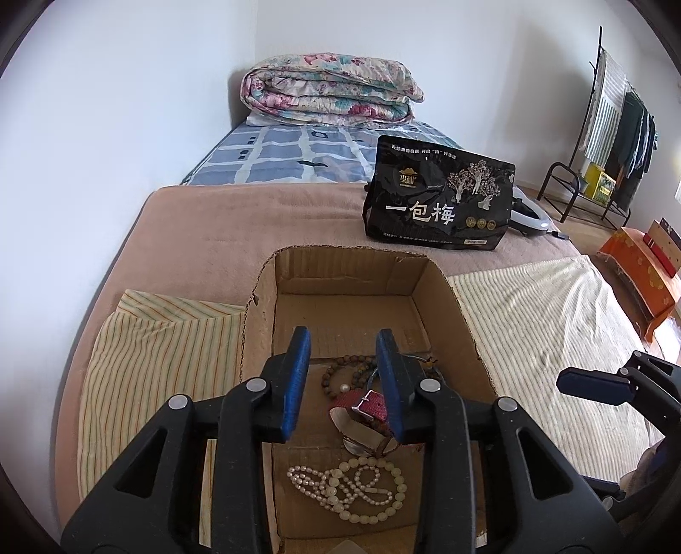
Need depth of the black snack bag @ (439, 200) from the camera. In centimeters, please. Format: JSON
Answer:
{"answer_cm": 35.4}
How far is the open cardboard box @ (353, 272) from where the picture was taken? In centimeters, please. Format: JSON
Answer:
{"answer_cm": 27.0}
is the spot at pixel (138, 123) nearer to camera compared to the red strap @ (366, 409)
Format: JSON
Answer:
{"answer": false}
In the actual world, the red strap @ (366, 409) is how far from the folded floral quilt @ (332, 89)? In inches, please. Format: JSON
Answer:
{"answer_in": 41.6}
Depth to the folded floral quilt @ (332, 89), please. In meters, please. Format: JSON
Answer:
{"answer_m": 0.851}
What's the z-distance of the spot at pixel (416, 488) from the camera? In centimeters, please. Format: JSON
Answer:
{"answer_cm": 14.6}
